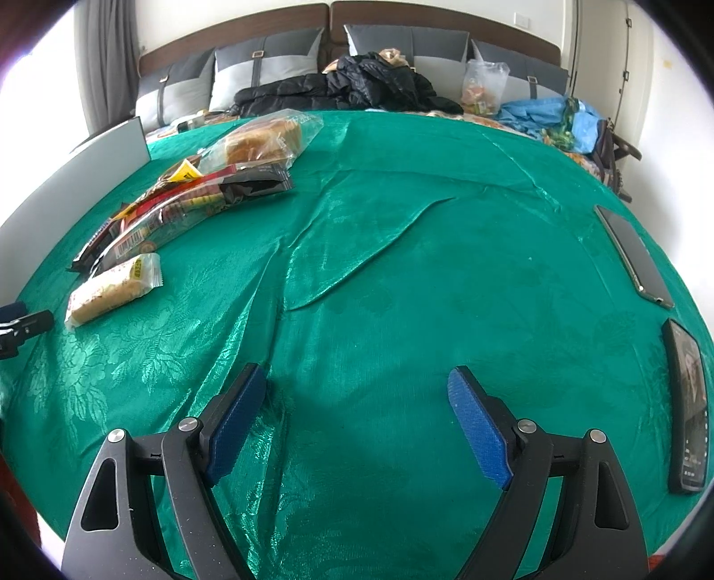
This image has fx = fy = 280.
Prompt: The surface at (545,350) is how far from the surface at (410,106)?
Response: 37.5 in

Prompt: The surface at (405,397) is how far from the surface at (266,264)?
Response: 4.4 in

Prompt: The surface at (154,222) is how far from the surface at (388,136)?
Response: 12.3 in

